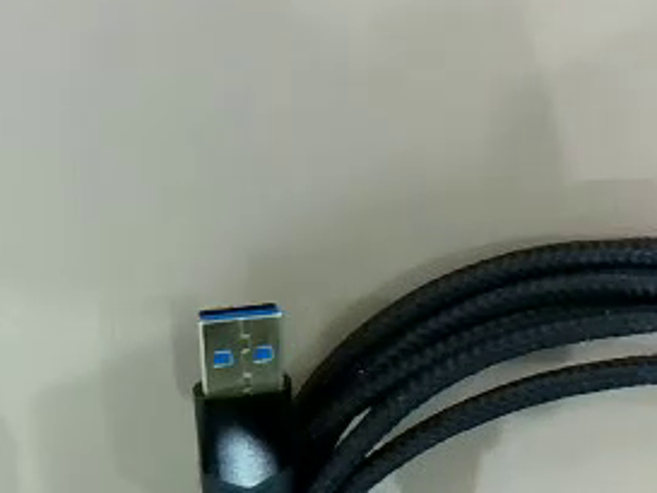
Estimate, in the real 3D scene, the distance from pixel x=34, y=477 to pixel x=559, y=87. Reply in plain English.

The straight-line distance between pixel x=34, y=477 and pixel x=559, y=87 is 4.5 inches.

Please give distance of pixel x=176, y=246 from pixel x=612, y=422. Reply in plain English.

As the crow flies, pixel x=176, y=246 to pixel x=612, y=422 is 3.3 inches.

Estimate the true distance between pixel x=460, y=198 and pixel x=472, y=299. Reply in plain English.

distance from pixel x=460, y=198 to pixel x=472, y=299 is roughly 0.6 inches

depth from camera for pixel x=472, y=299
Reply in plain English.

The depth of pixel x=472, y=299 is 5.3 inches.

At what distance from the camera does pixel x=34, y=477 appear? Reply in plain English.

From the lens, pixel x=34, y=477 is about 5.9 inches away.

does pixel x=487, y=116 sit further than 4 inches away from the lens
True or false?

True.

